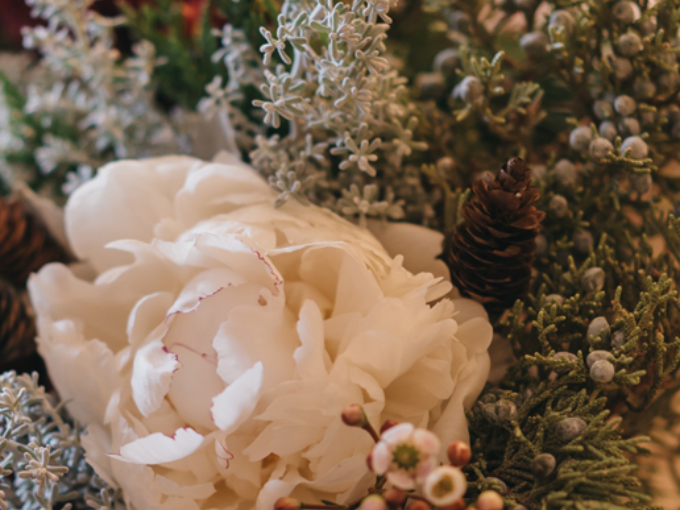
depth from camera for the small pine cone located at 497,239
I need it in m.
Roughly 0.325 m.
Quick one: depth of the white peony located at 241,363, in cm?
Roughly 31.0 cm.
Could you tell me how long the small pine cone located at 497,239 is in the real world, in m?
Roughly 0.035 m.
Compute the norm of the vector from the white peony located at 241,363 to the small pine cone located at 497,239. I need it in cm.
Roughly 6.9 cm.
